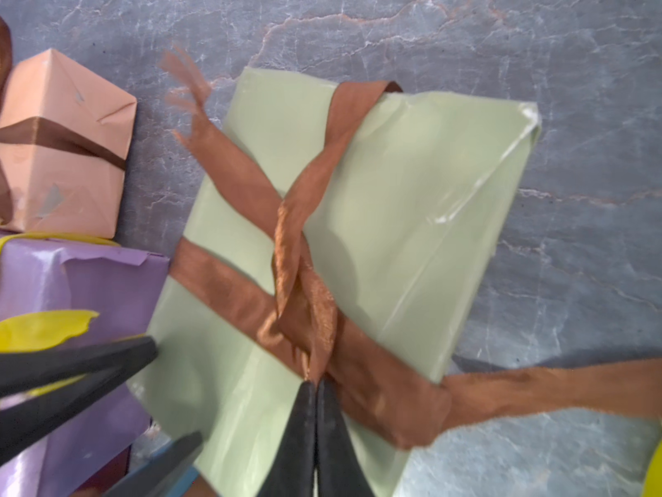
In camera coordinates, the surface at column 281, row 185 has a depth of 116 mm.
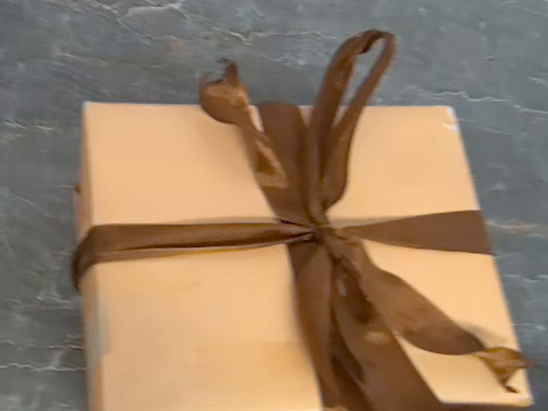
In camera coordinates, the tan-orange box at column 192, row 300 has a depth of 208 mm.
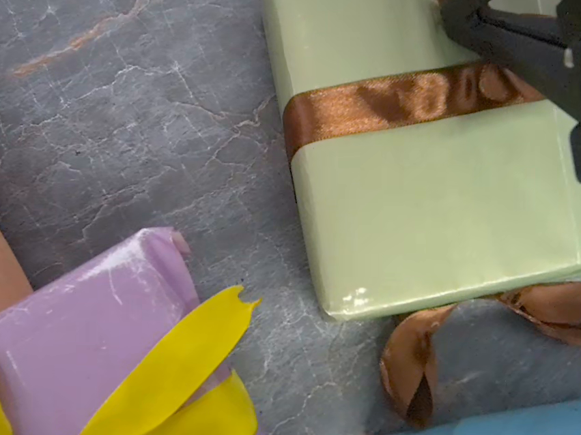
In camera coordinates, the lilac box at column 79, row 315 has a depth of 147 mm.
